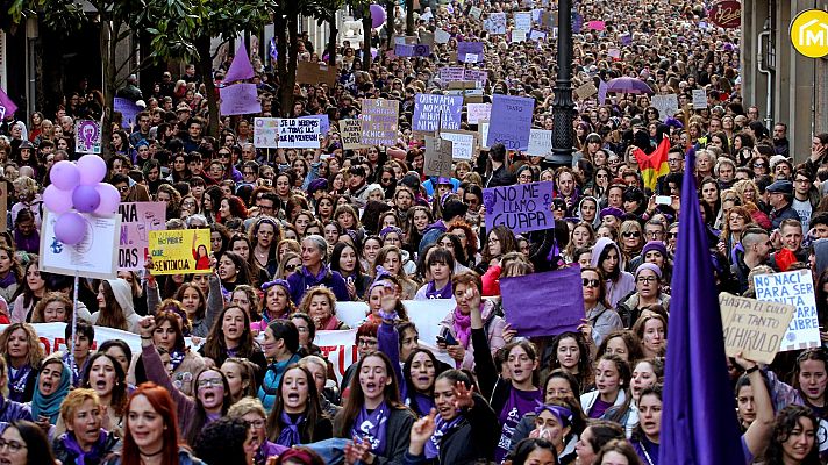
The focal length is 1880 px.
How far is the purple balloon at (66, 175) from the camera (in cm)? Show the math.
Edge pixels: (49, 176), (80, 176)
Real size ≈ 18.5 cm
Apparent size = 80 - 49 = 31 px
Distance = focal length × real size / apparent size = 1880 × 18.5 / 31 = 1121.9 cm
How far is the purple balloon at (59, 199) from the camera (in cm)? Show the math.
Edge pixels: (42, 198), (71, 198)
Real size ≈ 17.7 cm
Apparent size = 71 - 42 = 29 px
Distance = focal length × real size / apparent size = 1880 × 17.7 / 29 = 1147.4 cm
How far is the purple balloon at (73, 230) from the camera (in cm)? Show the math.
Edge pixels: (71, 211), (71, 246)
Real size ≈ 20.8 cm
Apparent size = 246 - 211 = 35 px
Distance = focal length × real size / apparent size = 1880 × 20.8 / 35 = 1117.3 cm
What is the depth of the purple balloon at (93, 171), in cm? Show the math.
Edge pixels: (91, 154), (91, 185)
Real size ≈ 18.4 cm
Apparent size = 185 - 154 = 31 px
Distance = focal length × real size / apparent size = 1880 × 18.4 / 31 = 1115.9 cm
